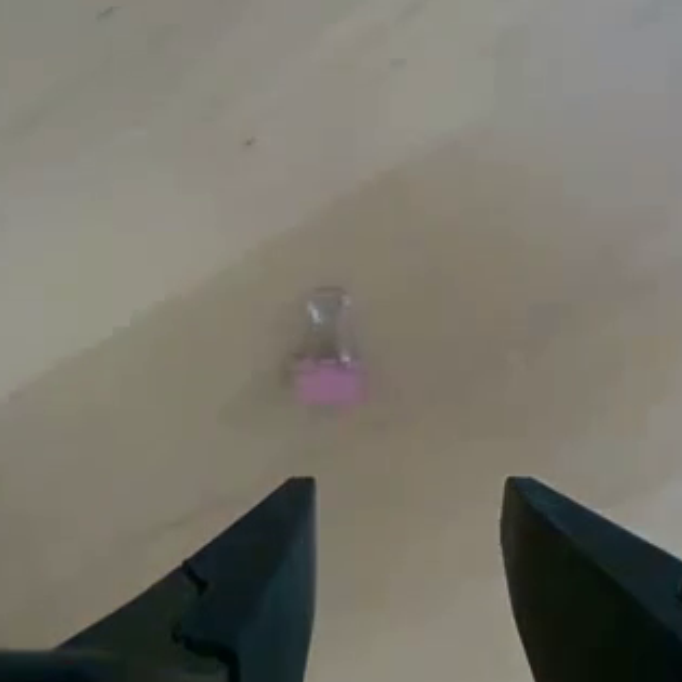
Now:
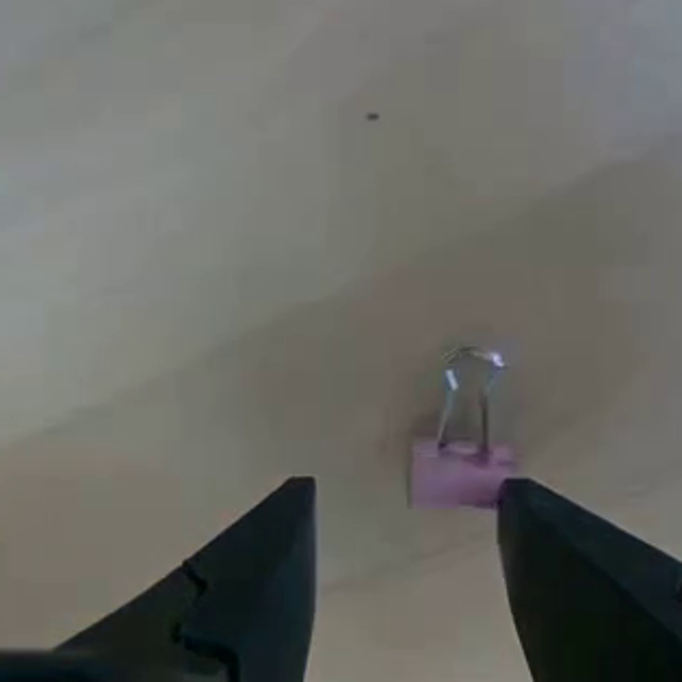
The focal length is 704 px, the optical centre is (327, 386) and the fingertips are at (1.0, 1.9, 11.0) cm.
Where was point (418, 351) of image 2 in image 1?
[293, 298]
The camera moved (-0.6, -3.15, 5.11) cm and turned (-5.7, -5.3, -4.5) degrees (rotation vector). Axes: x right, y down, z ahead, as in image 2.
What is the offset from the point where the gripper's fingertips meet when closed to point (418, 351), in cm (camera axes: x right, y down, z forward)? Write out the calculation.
Same point in image 1: (293, 298)
Lens distortion: small
Corrected for the turn = (293, 298) rotated by (5.7, 5.3, 4.5) degrees = (368, 226)
Disparity in y = 226 - 351 = -125 px
Pixels from centre = 226 - 386 = -160 px
Depth = (focal length × move down - pixels from centre × move ahead) / disparity = (704 × (-3.15) - (-160) × 5.11) / (-125) = (-2217.6 - (-817.6)) / (-125) = -1400 / (-125) = 11.2 cm
Right of the camera = (x - centre x) × depth / focal length = (418 - 327) × 11.2 / 704 = 1.4 cm
Down from the camera = (y - centre y) × depth / focal length = (351 - 386) × 11.2 / 704 = -0.6 cm
Offset = (right, down, depth) - fingertips = (1.4, -0.6, 11.2) - (1.0, 1.9, 11.0) = (0.4, -2.5, 0.2) cm
If I closed now, would that point be between the fingertips? no
